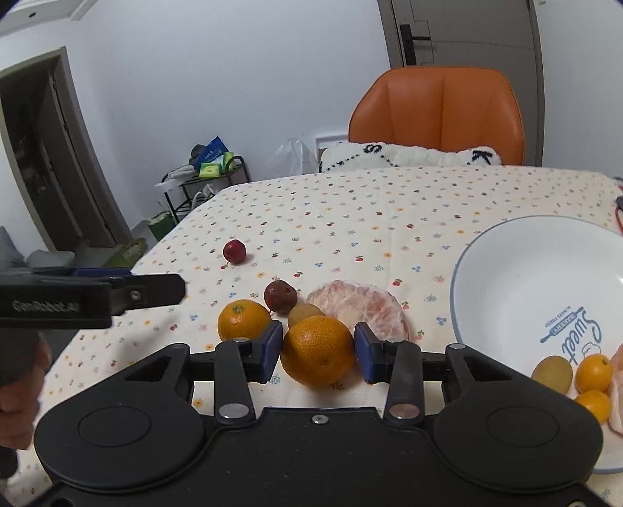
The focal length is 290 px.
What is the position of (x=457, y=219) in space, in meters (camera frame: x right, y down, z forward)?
(0.146, -0.040, 0.282)

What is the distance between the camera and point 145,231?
7.809ft

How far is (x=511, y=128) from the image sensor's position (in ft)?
1.553

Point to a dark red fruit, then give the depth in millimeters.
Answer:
(280, 295), 215 millimeters

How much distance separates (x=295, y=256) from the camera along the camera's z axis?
0.936 ft

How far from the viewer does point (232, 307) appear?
0.193 meters

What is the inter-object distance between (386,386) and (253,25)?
6.064 ft

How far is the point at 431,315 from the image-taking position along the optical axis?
19.1cm

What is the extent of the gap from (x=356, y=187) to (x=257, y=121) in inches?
60.11

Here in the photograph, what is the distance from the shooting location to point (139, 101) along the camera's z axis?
65.73 inches

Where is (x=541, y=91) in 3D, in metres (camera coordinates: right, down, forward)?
(1.227, -0.921, 1.052)

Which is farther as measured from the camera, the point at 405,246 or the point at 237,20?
the point at 237,20

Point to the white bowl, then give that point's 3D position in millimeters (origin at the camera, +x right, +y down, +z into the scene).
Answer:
[517,273], at (150, 12, 184)

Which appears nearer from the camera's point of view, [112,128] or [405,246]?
[405,246]

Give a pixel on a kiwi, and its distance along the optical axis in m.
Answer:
[552, 373], 0.105 m

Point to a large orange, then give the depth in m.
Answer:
[317, 363], 0.127 m

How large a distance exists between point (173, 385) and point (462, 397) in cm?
7.2

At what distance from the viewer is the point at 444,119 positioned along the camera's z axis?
2.115 ft

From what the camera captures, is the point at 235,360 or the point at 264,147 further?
the point at 264,147

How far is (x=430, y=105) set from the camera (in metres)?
0.648

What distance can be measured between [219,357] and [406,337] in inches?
4.66
